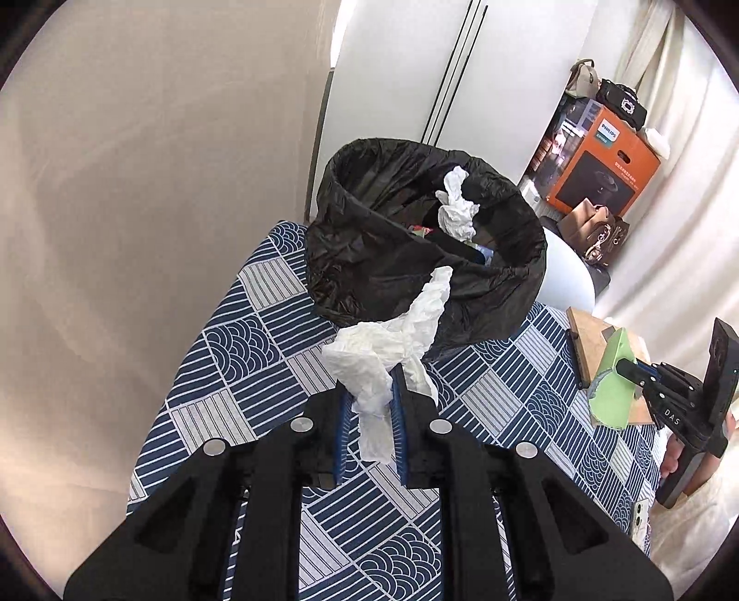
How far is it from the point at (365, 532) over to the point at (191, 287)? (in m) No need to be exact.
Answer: about 0.59 metres
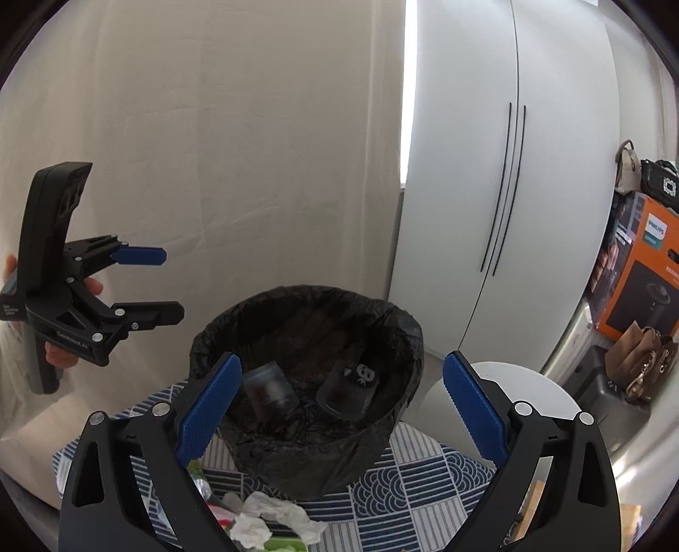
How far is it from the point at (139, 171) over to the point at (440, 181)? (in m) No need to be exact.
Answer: about 1.13 metres
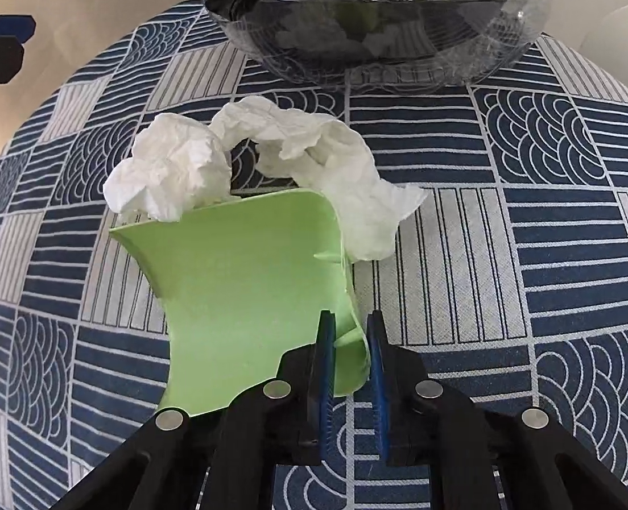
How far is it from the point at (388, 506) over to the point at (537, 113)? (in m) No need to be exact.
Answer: about 0.21 metres
